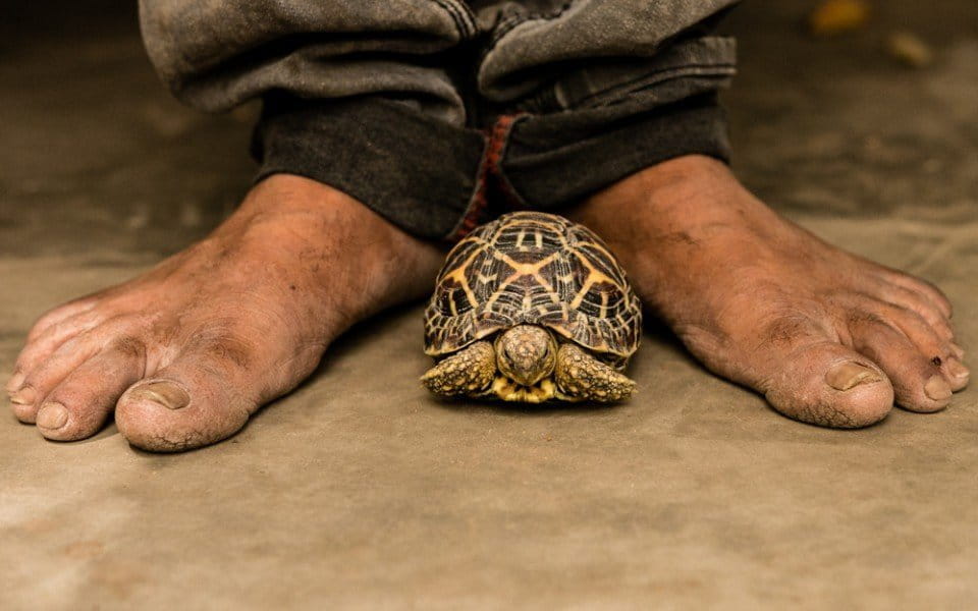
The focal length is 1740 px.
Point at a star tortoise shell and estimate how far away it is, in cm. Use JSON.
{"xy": [535, 287], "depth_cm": 111.5}
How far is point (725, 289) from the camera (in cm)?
116.5
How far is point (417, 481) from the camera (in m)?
1.025
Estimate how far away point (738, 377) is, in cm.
113.1
